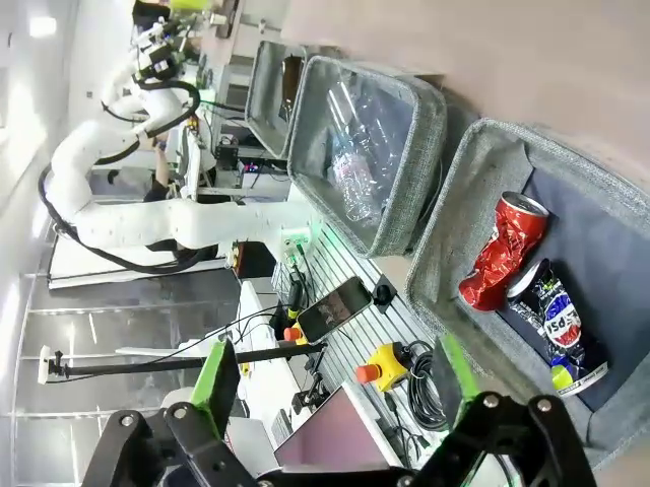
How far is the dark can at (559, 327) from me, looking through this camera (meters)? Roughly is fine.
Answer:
Approximately 0.27 m.
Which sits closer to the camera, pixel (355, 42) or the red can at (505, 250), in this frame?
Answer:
The red can at (505, 250).
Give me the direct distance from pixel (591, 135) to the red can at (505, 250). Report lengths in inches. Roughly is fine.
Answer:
Approximately 6 in.
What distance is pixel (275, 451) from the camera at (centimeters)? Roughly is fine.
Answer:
Approximately 109 cm.
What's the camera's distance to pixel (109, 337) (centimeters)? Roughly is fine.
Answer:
Approximately 310 cm.
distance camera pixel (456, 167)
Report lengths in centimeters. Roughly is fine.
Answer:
Approximately 33 cm.
